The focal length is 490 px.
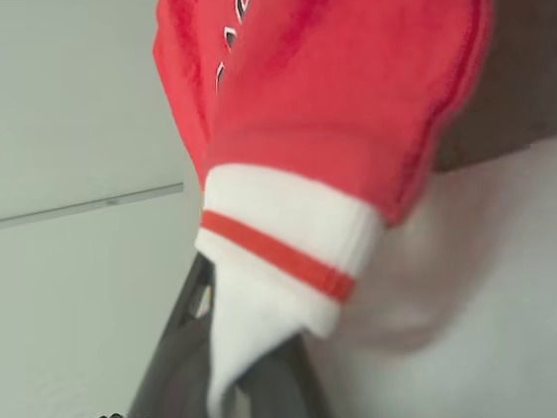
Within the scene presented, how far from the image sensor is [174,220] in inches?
58.03

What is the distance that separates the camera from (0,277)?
1255mm

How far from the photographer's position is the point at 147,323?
1.345 meters

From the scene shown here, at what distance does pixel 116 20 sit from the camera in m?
0.868

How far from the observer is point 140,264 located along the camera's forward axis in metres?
1.398

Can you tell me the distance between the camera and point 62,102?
0.995 meters

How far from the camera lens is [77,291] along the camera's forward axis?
130.8 centimetres

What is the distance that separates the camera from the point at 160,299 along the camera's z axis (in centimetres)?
137.7

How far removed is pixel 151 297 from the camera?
4.545ft
